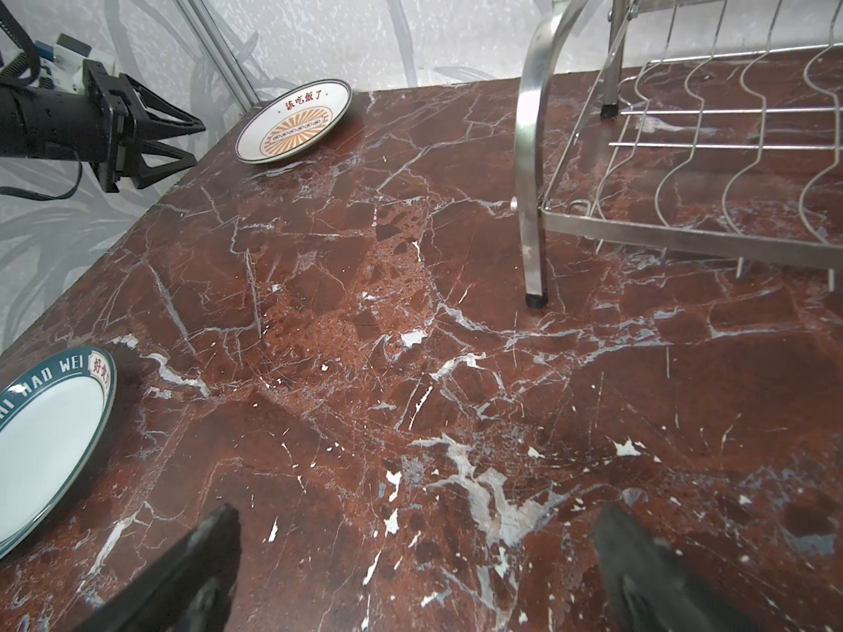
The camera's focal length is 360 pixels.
Question: Measure how far the dish rack located at (531,164) is from the gripper's fingertips. In inches, please. A rough figure will do. Format: JSON
Answer: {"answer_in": 7}

Question: What's the sideways correction so the jaws line up with the teal-lettered plate located at (18,470)? In inches, please. A rough figure will do. Format: JSON Use signs: + is right.
Answer: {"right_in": -15}

Question: depth of the teal-lettered plate located at (18,470)
In inches, please. A rough figure will do. Format: JSON
Answer: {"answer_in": 13}

